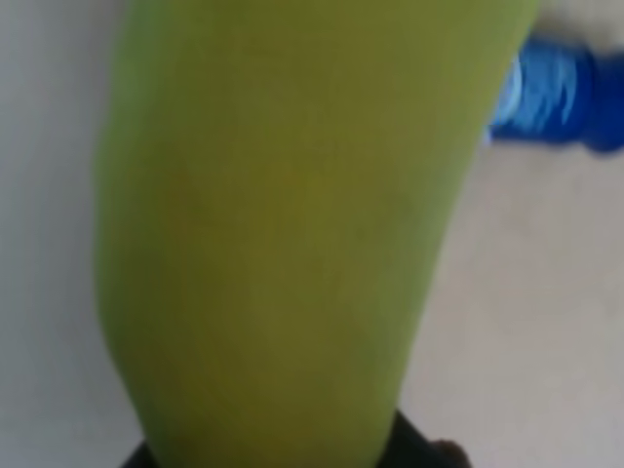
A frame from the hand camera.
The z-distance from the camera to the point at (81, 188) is 250 mm.
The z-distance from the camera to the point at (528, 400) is 332 mm.
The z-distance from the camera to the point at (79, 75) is 243 mm.
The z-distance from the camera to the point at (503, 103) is 246 mm.
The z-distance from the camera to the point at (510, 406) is 329 mm.
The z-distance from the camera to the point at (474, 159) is 299 mm.
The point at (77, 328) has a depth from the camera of 258 mm.
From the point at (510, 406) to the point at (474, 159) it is 137 mm.
